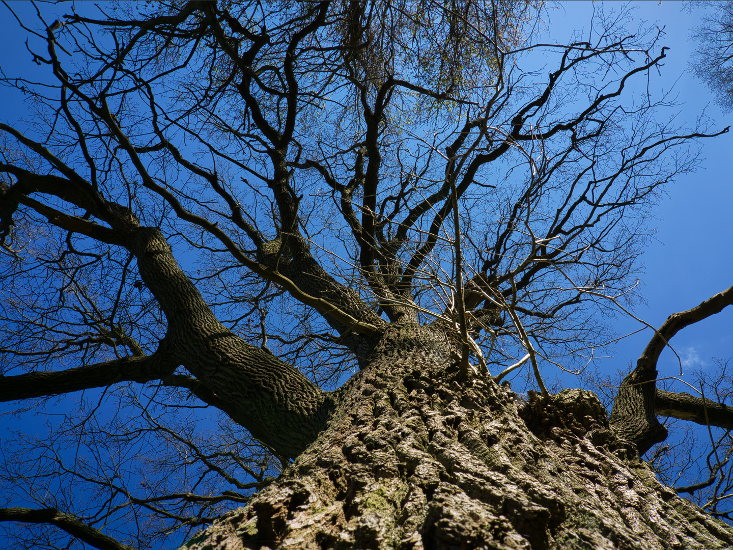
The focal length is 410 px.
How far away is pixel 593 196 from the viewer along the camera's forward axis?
4.76 meters

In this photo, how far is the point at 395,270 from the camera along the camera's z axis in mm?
3793

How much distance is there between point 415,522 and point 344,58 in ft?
11.7

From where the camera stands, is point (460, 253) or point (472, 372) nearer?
point (460, 253)

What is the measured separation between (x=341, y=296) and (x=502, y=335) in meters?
1.59

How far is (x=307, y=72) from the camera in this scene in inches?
167

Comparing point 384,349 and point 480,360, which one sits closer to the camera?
point 480,360

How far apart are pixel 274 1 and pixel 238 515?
378 centimetres

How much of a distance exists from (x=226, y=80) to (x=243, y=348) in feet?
8.17

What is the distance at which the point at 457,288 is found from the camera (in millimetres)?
1923

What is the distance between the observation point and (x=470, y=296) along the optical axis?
13.2 feet

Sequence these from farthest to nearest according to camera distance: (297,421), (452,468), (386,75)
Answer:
(386,75)
(297,421)
(452,468)

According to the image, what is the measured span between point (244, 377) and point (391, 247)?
6.93 ft

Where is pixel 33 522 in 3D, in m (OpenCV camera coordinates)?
(-2.75, 2.05, 3.48)

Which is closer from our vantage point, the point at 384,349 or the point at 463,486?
the point at 463,486

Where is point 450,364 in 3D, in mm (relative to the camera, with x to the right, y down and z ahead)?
(483, 512, 2298)

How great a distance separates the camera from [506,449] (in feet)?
5.10

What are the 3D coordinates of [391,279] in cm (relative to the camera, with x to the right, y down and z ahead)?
(24, 5, 377)

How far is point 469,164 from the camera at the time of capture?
4.70 m

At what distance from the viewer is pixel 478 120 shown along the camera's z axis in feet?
7.27

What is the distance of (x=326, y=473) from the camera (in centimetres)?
142

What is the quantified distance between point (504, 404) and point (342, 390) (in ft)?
3.60

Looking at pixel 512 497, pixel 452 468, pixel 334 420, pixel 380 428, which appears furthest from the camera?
pixel 334 420
